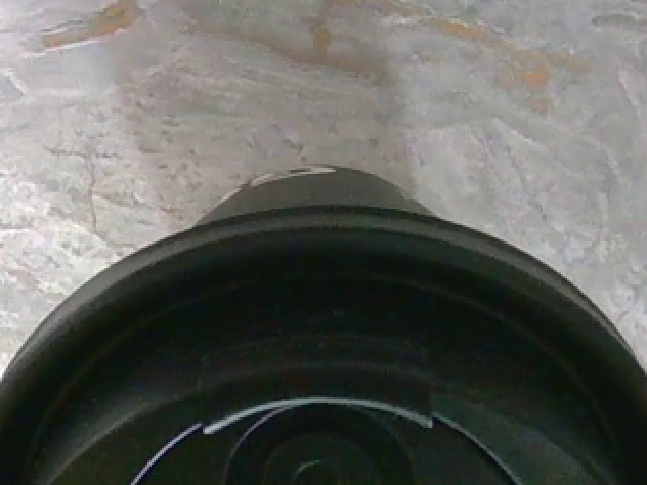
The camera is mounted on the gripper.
So how far away from us is the spot at pixel (357, 367) in this picture, in cm? Say it as you would aloud. Seven centimetres.
Say which is more distant from the camera: the spot at pixel (523, 381) or the spot at pixel (435, 105). The spot at pixel (435, 105).
Compute the depth of the spot at pixel (277, 152) in camera coordinates. Use cm. Say it as you would aloud. Nineteen centimetres.
